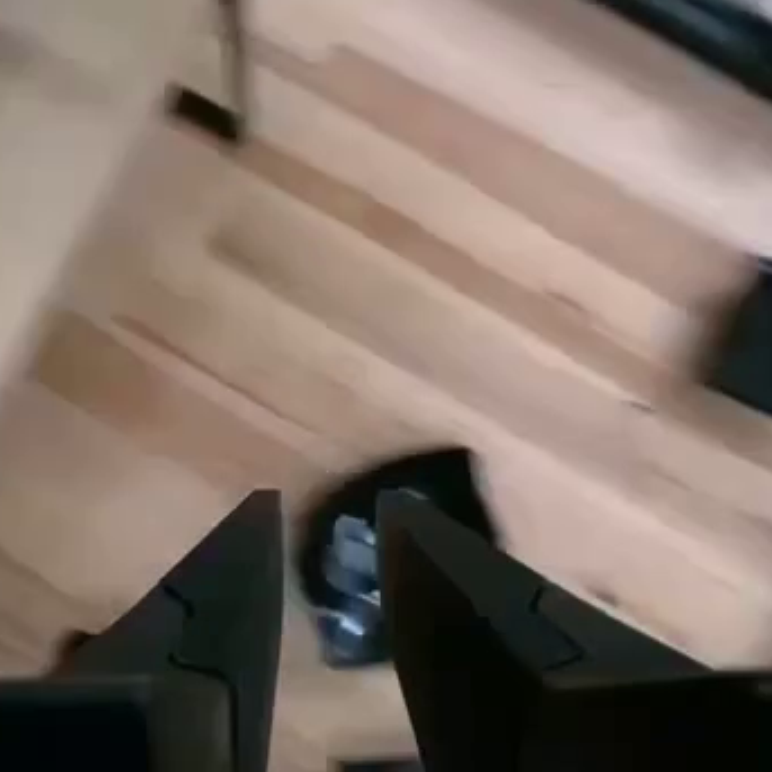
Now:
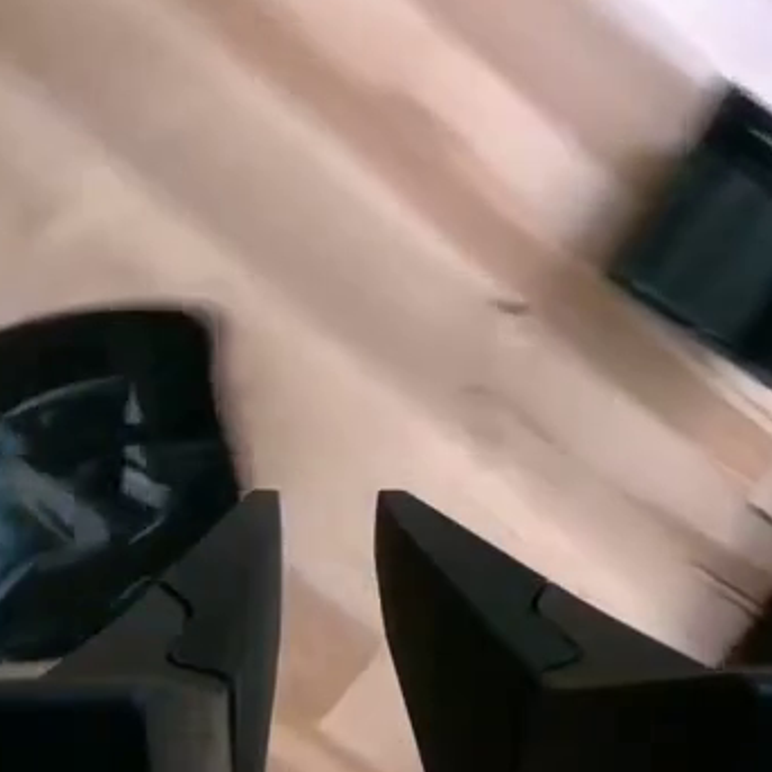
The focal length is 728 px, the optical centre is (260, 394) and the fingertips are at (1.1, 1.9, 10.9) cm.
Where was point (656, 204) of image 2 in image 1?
[724, 329]
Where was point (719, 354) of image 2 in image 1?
out of view
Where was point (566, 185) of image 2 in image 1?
[664, 326]
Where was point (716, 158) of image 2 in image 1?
[758, 294]
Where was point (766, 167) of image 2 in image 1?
out of view
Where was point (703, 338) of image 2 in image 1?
out of view
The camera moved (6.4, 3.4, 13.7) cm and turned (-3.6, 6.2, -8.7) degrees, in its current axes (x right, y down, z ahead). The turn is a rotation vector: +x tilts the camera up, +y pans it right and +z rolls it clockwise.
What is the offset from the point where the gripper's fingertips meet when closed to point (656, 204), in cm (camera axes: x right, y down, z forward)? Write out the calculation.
Same point in image 1: (724, 329)
Lens distortion: small
Corrected for the turn = (724, 329) rotated by (3.6, -6.2, 8.7) degrees = (629, 350)
Disparity in y = 350 - 204 = 146 px
Pixels from centre = 350 - 394 = -44 px
Depth = (focal length * move down - pixels from centre * move ahead) / disparity = (728 * 3.4 - (-44) * 13.7) / 146 = (2475.2 - (-602.8)) / 146 = 3078 / 146 = 21.1 cm
Right of the camera ~ 11.6 cm
Down from the camera ~ -5.6 cm
From the fingertips = (right, down, depth) - fingertips = (11.6, -5.6, 21.1) - (1.1, 1.9, 10.9) = (10.5, -7.5, 10.2) cm
Between the fingers? no
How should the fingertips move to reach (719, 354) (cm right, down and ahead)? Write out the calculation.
Same point in image 1: out of view, so can't triangulate
Depth ~ 20.4 cm
Right of the camera = (x - centre x) * depth / focal length = (719 - 260) * 20.4 / 728 = 12.9 cm
Down from the camera = (y - centre y) * depth / focal length = (354 - 394) * 20.4 / 728 = -1.1 cm
From the fingertips = (right, down, depth) - fingertips = (12.9, -1.1, 20.4) - (1.1, 1.9, 10.9) = (11.8, -3.0, 9.5) cm
Between the fingers? no
